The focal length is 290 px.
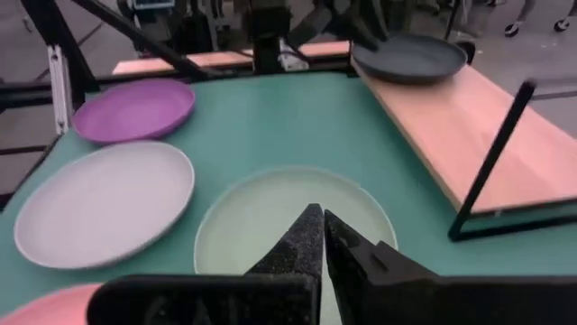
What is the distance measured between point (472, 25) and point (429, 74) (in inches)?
134.71

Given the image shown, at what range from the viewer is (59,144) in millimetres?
449

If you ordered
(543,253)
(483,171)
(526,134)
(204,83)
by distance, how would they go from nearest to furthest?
(483,171) < (543,253) < (526,134) < (204,83)

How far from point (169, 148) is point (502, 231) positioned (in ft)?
1.354

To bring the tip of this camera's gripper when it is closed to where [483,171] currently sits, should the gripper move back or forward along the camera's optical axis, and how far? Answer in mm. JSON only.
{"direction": "forward", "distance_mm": 140}

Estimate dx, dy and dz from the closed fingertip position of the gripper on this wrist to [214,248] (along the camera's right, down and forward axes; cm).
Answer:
(-8.6, 6.5, 18.1)

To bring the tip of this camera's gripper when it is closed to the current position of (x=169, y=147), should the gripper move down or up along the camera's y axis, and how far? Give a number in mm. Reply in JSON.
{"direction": "up", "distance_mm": 42}

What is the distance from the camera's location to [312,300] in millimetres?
36

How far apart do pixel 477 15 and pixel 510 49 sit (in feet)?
2.674

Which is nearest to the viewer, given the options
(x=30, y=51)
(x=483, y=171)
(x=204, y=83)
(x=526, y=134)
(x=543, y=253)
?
(x=483, y=171)

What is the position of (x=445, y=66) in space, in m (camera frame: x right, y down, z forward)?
(0.273, -0.172, 0.508)

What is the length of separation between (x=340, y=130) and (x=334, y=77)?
7.07 inches

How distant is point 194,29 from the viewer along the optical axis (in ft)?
8.870

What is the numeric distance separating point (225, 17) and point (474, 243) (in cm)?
296.6

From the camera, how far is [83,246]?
308 mm

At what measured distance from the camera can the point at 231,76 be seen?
0.586m

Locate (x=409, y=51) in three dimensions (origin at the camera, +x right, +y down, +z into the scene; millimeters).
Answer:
(232, -218, 563)

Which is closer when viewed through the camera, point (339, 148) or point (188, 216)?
point (188, 216)

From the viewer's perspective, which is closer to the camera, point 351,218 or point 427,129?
point 351,218

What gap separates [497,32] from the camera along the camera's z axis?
3001 millimetres

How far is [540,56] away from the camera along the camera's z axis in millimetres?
2547

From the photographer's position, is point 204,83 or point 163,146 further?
point 204,83

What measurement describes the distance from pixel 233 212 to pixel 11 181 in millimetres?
2060

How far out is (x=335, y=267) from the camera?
0.084 metres

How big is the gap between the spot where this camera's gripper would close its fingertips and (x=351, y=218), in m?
0.221

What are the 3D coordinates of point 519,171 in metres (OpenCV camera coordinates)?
(0.253, 0.007, 0.318)

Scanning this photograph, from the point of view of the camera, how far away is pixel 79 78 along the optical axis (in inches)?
21.15
